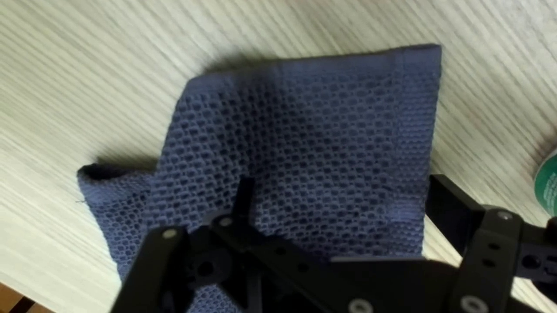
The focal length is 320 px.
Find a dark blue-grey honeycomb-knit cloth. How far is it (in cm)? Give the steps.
Location: (313, 131)
Edges: (78, 178), (431, 150)
Size in the image = sqrt((431 - 78)**2 + (178 - 150)**2) = 354 px
True size ~ 19.0 cm
Depth = focal length * true size / size in the image = 320 * 19.0 / 354 = 17.2 cm
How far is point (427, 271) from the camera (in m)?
0.088
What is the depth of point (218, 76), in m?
0.139
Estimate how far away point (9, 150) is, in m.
0.200
